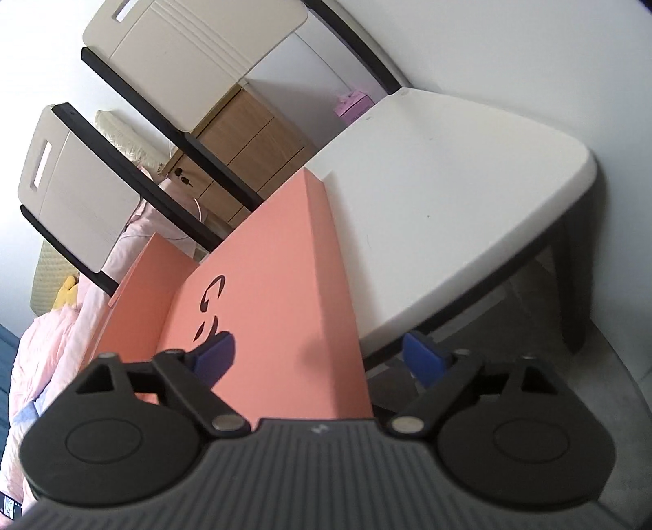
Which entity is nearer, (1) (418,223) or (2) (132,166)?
(1) (418,223)

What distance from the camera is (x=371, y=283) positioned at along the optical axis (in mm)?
216

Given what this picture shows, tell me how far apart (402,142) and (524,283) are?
42.8cm

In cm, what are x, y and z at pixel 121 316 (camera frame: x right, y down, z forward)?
(-28.4, 7.7, 37.5)

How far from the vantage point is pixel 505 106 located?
210mm

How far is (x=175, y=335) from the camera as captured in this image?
14.45 inches

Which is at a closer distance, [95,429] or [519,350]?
[95,429]

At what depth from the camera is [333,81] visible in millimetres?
1202

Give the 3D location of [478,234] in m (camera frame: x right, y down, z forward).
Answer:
(0.101, -0.018, 0.171)

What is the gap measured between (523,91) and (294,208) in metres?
0.248

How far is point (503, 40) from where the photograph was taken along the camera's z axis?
13.9cm

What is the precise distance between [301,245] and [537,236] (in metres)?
0.182

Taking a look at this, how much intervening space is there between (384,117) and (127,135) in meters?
1.287

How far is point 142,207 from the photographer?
0.957 metres

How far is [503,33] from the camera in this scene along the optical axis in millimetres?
133

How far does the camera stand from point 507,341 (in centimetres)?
48.8

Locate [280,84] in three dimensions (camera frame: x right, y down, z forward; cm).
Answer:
(-16.1, -80.3, 119.4)

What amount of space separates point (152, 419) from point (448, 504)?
6.0cm

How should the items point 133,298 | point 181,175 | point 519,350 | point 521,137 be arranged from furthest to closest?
1. point 181,175
2. point 519,350
3. point 133,298
4. point 521,137

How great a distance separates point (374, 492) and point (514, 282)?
640 mm

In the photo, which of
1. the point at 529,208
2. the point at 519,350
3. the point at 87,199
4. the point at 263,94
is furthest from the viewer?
the point at 263,94

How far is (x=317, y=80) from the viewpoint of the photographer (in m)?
1.197

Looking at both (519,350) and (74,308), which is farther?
(74,308)
